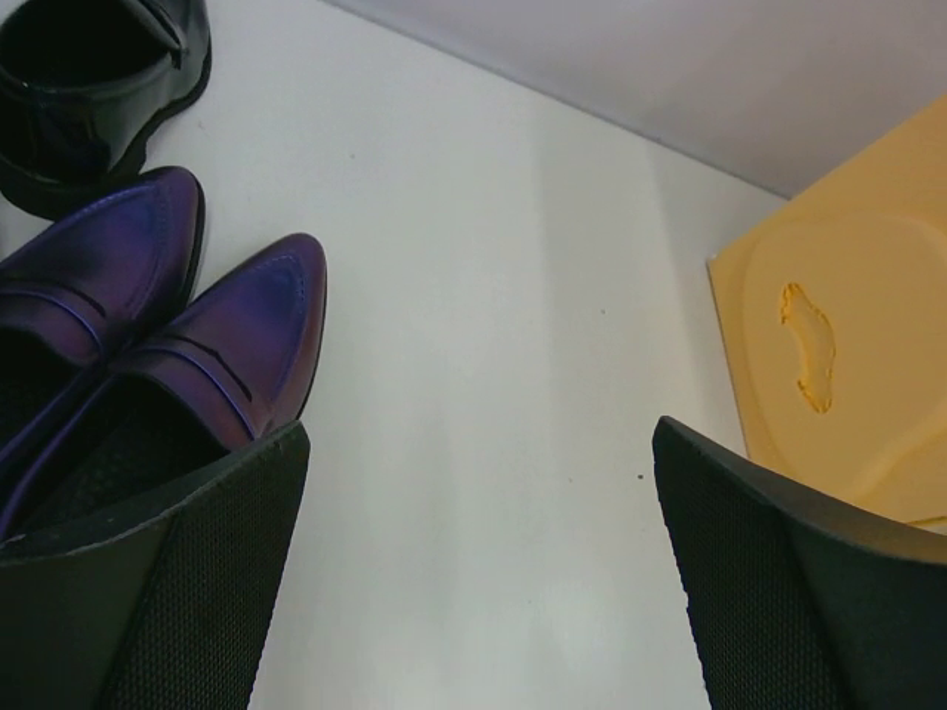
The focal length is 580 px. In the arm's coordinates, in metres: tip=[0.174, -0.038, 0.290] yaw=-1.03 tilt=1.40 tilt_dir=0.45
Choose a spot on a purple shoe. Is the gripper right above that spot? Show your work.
Purple shoe: at (110, 272)
Going straight down, the gripper lands at: (285, 576)
Error right in the image ≈ -0.137 m
Error up in the image ≈ 0.153 m
Image right, in the arm's axes = (cos(yaw), sin(yaw)) = (cos(-1.03), sin(-1.03)) = (0.515, -0.857)
Image up, in the arm's axes = (-sin(yaw), cos(yaw)) = (0.857, 0.515)
Move = error right × image right + error up × image up = -0.137 × (0.515, -0.857) + 0.153 × (0.857, 0.515) = (0.061, 0.196) m
Target = tip + move = (0.174, -0.038) + (0.061, 0.196) = (0.235, 0.158) m
Distance to move = √(0.061² + 0.196²) = 0.205 m
Lined up (within 0.02 m)? 0.205 ≥ 0.02, so no
